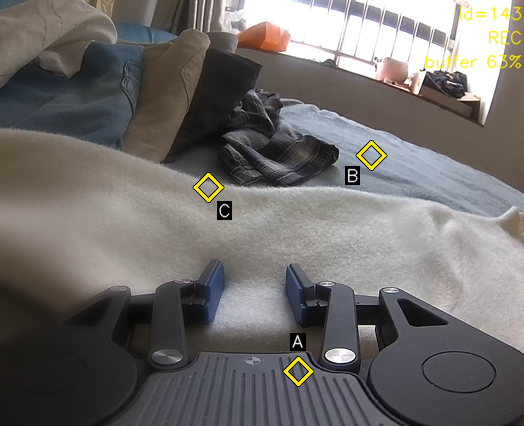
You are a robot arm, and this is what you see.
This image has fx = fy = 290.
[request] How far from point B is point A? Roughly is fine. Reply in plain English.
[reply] 17 inches
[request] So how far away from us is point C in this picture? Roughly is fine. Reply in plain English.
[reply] Point C sits about 8 inches away.
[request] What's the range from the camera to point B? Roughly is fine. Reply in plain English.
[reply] 17 inches from the camera.
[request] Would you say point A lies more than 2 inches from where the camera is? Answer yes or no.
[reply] yes
